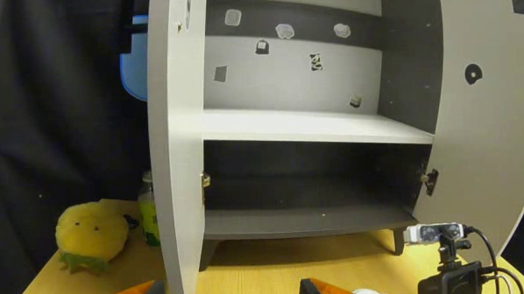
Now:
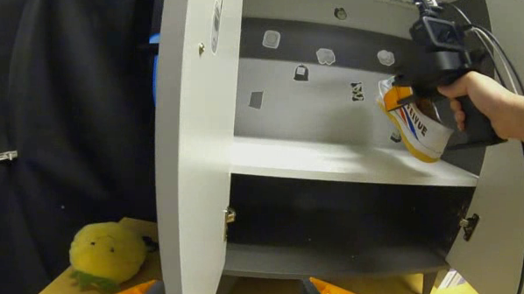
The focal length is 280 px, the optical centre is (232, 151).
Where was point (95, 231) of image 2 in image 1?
[78, 212]
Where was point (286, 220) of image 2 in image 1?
[258, 186]
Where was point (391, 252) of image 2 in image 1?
[359, 210]
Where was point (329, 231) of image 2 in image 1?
[298, 193]
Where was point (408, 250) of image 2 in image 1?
[375, 208]
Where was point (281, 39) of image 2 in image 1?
[242, 17]
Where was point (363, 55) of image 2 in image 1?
[320, 29]
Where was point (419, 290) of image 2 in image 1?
[392, 248]
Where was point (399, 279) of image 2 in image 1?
[370, 236]
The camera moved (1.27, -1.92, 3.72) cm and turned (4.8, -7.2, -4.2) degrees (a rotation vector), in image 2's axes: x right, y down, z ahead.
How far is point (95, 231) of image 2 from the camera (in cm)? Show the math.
In image 1: (78, 212)
Lens distortion: too large to triangulate
Depth: about 54.0 cm
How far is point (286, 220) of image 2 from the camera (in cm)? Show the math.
In image 1: (258, 186)
Lens distortion: too large to triangulate
Depth: about 58.4 cm
